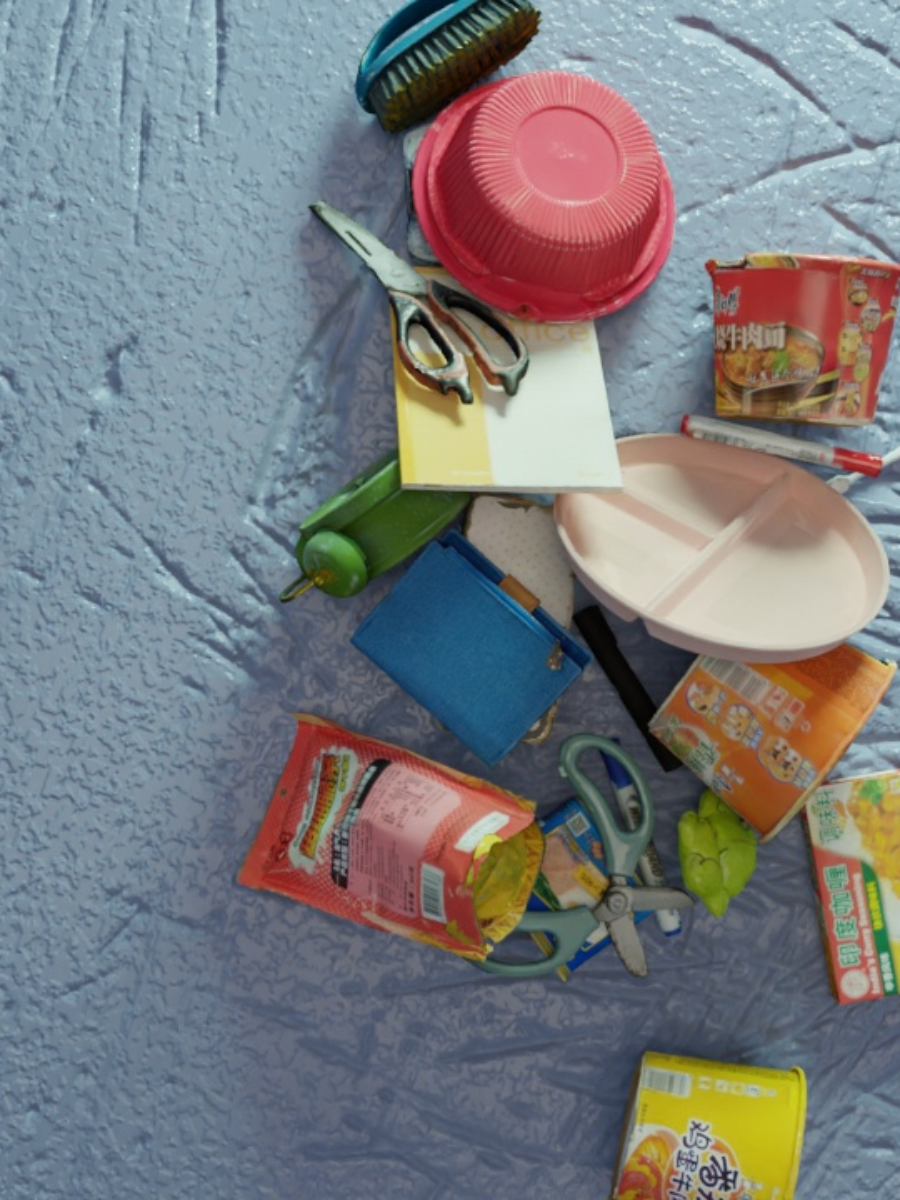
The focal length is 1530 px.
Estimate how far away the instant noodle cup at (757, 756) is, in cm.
103.9
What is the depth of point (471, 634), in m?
1.00
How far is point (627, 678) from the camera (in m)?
1.08
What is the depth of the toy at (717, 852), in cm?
105.9
